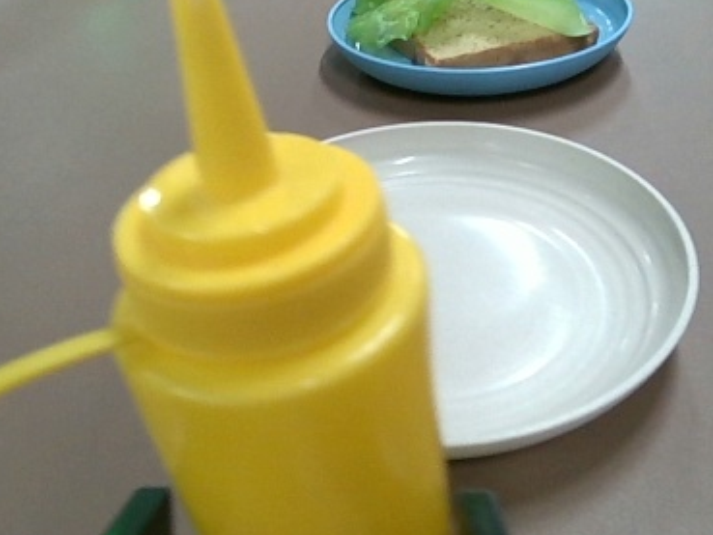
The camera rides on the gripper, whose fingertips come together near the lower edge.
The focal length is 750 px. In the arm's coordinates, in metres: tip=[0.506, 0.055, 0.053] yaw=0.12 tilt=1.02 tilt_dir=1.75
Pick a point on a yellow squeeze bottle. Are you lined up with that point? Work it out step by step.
Yellow squeeze bottle: at (273, 356)
Going straight down, the gripper lands at: (316, 526)
Offset right in the image: about 0.005 m (as if seen from straight overhead; perspective puts the point's pixel left of the landing spot)
Offset up in the image: about -0.023 m (as if seen from straight overhead; perspective puts the point's pixel above the landing spot)
Image right, in the arm's axes = (cos(yaw), sin(yaw)) = (cos(0.12), sin(0.12)) = (0.993, 0.120)
Image up, in the arm's axes = (-sin(yaw), cos(yaw)) = (-0.120, 0.993)
Move = offset right * image right + offset up * image up = 0.005 * (0.993, 0.120) + (-0.023) * (-0.120, 0.993) = (0.008, -0.022) m
Target = tip + move = (0.506, 0.055) + (0.008, -0.022) = (0.514, 0.033) m
Length of the move = sqrt(0.008^2 + (-0.022)^2) = 0.023 m
Lined up (within 0.02 m)? 0.023 >= 0.02, so no
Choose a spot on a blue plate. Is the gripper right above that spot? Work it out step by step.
Blue plate: at (607, 8)
Going straight down, the gripper lands at: (316, 526)
Offset right in the image: about 0.172 m
Offset up in the image: about 0.396 m
Image right, in the arm's axes = (cos(yaw), sin(yaw)) = (cos(0.12), sin(0.12)) = (0.993, 0.120)
Image up, in the arm's axes = (-sin(yaw), cos(yaw)) = (-0.120, 0.993)
Move = offset right * image right + offset up * image up = 0.172 * (0.993, 0.120) + 0.396 * (-0.120, 0.993) = (0.123, 0.414) m
Target = tip + move = (0.506, 0.055) + (0.123, 0.414) = (0.629, 0.469) m
Length of the move = sqrt(0.123^2 + 0.414^2) = 0.432 m
Lined up (within 0.02 m)? 0.432 >= 0.02, so no
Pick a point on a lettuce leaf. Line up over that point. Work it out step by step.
Lettuce leaf: at (397, 4)
Going straight down, the gripper lands at: (316, 526)
Offset right in the image: about 0.032 m
Offset up in the image: about 0.402 m
Image right, in the arm's axes = (cos(yaw), sin(yaw)) = (cos(0.12), sin(0.12)) = (0.993, 0.120)
Image up, in the arm's axes = (-sin(yaw), cos(yaw)) = (-0.120, 0.993)
Move = offset right * image right + offset up * image up = 0.032 * (0.993, 0.120) + 0.402 * (-0.120, 0.993) = (-0.016, 0.403) m
Target = tip + move = (0.506, 0.055) + (-0.016, 0.403) = (0.490, 0.458) m
Length of the move = sqrt((-0.016)^2 + 0.403^2) = 0.403 m
Lined up already (within 0.02 m)? 0.403 >= 0.02, so no
